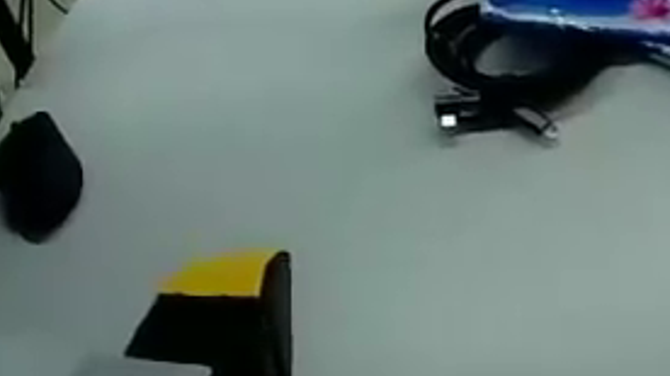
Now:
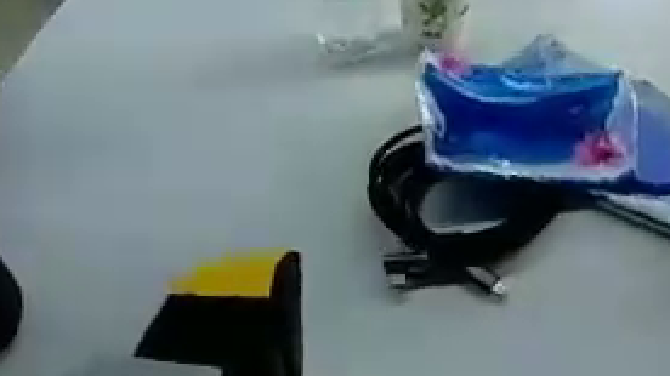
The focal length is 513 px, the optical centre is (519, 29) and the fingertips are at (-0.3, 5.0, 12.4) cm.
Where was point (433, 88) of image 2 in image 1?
out of view
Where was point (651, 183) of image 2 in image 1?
out of view
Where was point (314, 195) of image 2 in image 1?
[373, 58]
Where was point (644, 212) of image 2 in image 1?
out of view
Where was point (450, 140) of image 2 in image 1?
out of view
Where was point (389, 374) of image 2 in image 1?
[434, 215]
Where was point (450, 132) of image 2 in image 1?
out of view
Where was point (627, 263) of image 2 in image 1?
out of view
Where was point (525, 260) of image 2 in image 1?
[578, 105]
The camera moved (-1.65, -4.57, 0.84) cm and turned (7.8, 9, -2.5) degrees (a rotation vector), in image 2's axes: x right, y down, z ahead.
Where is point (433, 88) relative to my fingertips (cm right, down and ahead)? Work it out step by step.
Match in image 1: out of view, so can't triangulate
Depth ≈ 29.4 cm
Right of the camera = (x - centre x) · depth / focal length = (433 - 519) · 29.4 / 513 = -4.9 cm
Down from the camera = (y - centre y) · depth / focal length = (88 - 29) · 29.4 / 513 = 3.4 cm
From the fingertips = (right, down, depth) - fingertips = (-4.9, 3.4, 29.4) - (-0.3, 5.0, 12.4) = (-4.6, -1.6, 17.0) cm
Between the fingers? no
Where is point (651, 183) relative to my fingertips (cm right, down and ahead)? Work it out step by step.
Match in image 1: out of view, so can't triangulate
Depth ≈ 30.7 cm
Right of the camera ≈ 8.3 cm
Down from the camera ≈ 9.7 cm
From the fingertips = (right, down, depth) - fingertips = (8.3, 9.7, 30.7) - (-0.3, 5.0, 12.4) = (8.6, 4.7, 18.3) cm
Between the fingers? no
